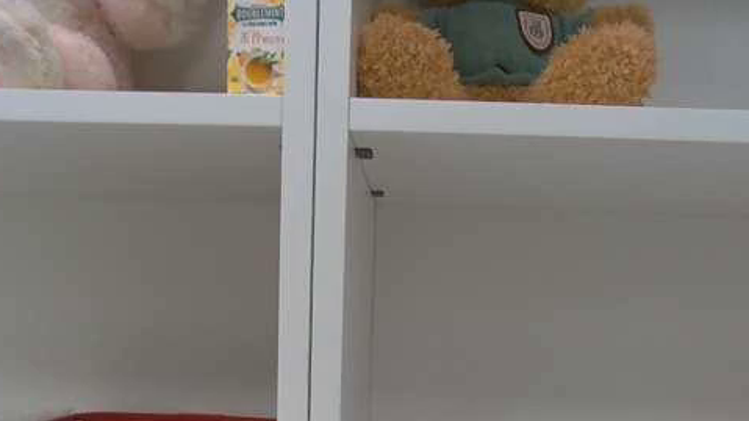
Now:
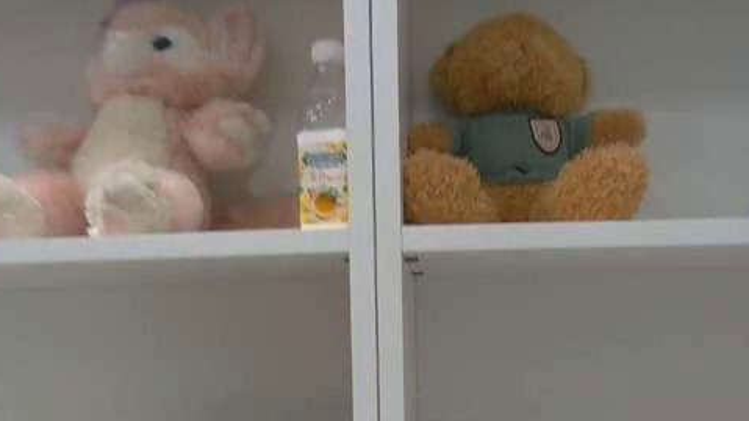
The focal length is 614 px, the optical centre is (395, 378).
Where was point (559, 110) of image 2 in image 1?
[551, 5]
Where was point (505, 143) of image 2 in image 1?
[487, 35]
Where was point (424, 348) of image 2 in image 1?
[382, 286]
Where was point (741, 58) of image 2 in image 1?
out of view
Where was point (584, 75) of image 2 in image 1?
out of view
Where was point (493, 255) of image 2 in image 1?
[464, 152]
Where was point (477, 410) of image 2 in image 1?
[439, 361]
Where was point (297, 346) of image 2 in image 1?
[235, 277]
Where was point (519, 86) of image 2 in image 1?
out of view
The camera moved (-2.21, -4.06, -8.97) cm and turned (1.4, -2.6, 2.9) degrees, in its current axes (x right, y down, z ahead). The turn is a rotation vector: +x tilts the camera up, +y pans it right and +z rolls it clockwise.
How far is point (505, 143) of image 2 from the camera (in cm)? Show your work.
Match in image 1: (487, 35)
Lens distortion: small
Without the rotation = (487, 35) rotated by (-1.4, 2.6, -2.9) degrees = (497, 47)
Shift in y = 47 − 143 = -96 px
Pixels from centre = 47 − 378 = -331 px
Depth = (focal length × move down − pixels from centre × move ahead) / shift = (614 × (-4.06) − (-331) × (-8.97)) / (-96) = (-2492.84 − 2969.07) / (-96) = -5461.91 / (-96) = 56.9 cm
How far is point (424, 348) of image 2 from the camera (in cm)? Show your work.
Match in image 1: (382, 286)
Lens distortion: small
Without the rotation = (382, 286) rotated by (-1.4, 2.6, -2.9) degrees = (406, 301)
Shift in y = 301 − 348 = -47 px
Pixels from centre = 301 − 378 = -77 px
Depth = (focal length × move down − pixels from centre × move ahead) / shift = (614 × (-4.06) − (-77) × (-8.97)) / (-47) = (-2492.84 − 690.69) / (-47) = -3183.53 / (-47) = 67.7 cm
